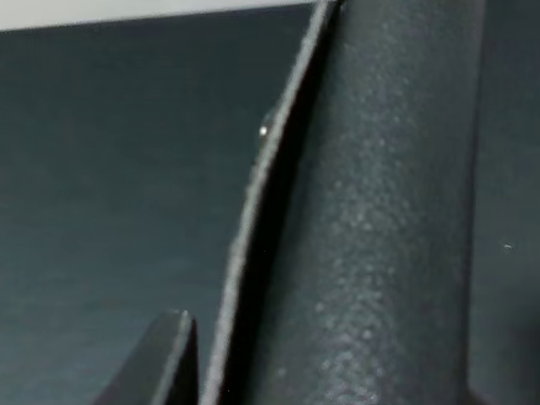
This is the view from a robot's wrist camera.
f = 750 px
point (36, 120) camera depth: 43 cm
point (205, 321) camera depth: 37 cm
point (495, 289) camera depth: 36 cm
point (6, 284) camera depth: 39 cm
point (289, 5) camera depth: 45 cm
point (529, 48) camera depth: 42 cm
